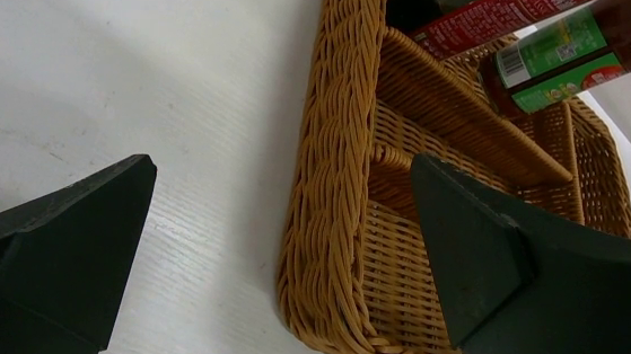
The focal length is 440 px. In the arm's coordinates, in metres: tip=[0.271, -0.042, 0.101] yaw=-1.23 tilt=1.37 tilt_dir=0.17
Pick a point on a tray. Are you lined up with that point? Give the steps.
Tray: pixel (348, 177)
Where the gripper would land if it went straight down: (164, 211)
Offset right in the picture ≈ 0.064 m
Offset up in the picture ≈ 0.014 m
Picture right, in the arm's axes = (cos(yaw), sin(yaw)) = (cos(-1.23), sin(-1.23)) = (0.334, -0.942)
Picture up, in the arm's axes = (-sin(yaw), cos(yaw)) = (0.942, 0.334)
Move = offset right × picture right + offset up × picture up = 0.064 × (0.334, -0.942) + 0.014 × (0.942, 0.334) = (0.035, -0.056) m
Goal = tip + move = (0.271, -0.042) + (0.035, -0.056) = (0.306, -0.098) m
Length of the move = √(0.035² + (-0.056)²) = 0.066 m
Lined up (within 0.02 m)? 0.066 ≥ 0.02, so no
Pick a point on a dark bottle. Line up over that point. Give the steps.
Dark bottle: pixel (573, 53)
Where the gripper would land if it went straight down: (164, 211)
Offset right in the picture ≈ 0.216 m
Offset up in the picture ≈ 0.111 m
Picture right, in the arm's axes = (cos(yaw), sin(yaw)) = (cos(-1.23), sin(-1.23)) = (0.334, -0.942)
Picture up, in the arm's axes = (-sin(yaw), cos(yaw)) = (0.942, 0.334)
Move = offset right × picture right + offset up × picture up = 0.216 × (0.334, -0.942) + 0.111 × (0.942, 0.334) = (0.177, -0.166) m
Goal = tip + move = (0.271, -0.042) + (0.177, -0.166) = (0.448, -0.208) m
Length of the move = √(0.177² + (-0.166)²) = 0.243 m
Lined up already (within 0.02 m)? 0.243 ≥ 0.02, so no
